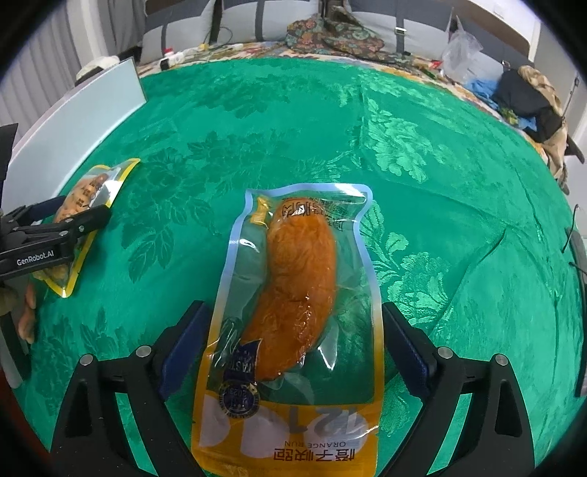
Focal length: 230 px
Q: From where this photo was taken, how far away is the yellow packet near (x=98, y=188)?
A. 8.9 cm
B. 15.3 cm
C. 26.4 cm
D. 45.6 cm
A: B
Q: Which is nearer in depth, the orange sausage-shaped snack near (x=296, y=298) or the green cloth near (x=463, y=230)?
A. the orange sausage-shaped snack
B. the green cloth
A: A
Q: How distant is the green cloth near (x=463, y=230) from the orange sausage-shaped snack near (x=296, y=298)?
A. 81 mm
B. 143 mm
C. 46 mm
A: B
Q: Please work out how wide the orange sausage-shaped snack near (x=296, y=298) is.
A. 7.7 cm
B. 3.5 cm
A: B
